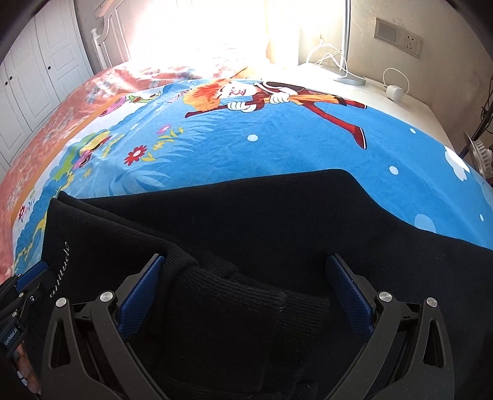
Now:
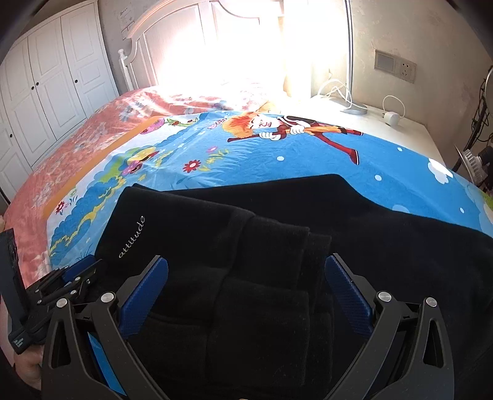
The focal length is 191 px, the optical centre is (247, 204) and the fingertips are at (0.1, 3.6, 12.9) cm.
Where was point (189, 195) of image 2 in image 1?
[113, 206]
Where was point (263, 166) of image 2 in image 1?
[226, 150]
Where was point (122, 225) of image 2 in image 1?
[53, 250]
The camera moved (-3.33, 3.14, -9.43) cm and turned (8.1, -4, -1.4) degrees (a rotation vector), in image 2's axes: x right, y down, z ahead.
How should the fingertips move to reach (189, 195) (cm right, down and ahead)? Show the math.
Match in image 1: (113, 206)
Lens distortion: too large to triangulate
Depth ~ 23.9 cm
Right of the camera ~ -7.6 cm
Down from the camera ~ -1.2 cm
From the fingertips = (right, down, depth) - fingertips = (-7.6, -1.2, 23.9) - (0.1, 3.6, 12.9) = (-7.7, -4.8, 11.0) cm
Would closing now pinch that exact spot? no
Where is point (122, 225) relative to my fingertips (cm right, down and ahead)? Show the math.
Match in image 1: (53, 250)
Lens distortion: too large to triangulate
Depth ~ 21.1 cm
Right of the camera ~ -16.6 cm
Down from the camera ~ 2.8 cm
From the fingertips = (right, down, depth) - fingertips = (-16.6, 2.8, 21.1) - (0.1, 3.6, 12.9) = (-16.7, -0.8, 8.2) cm
Would closing now pinch that exact spot? no
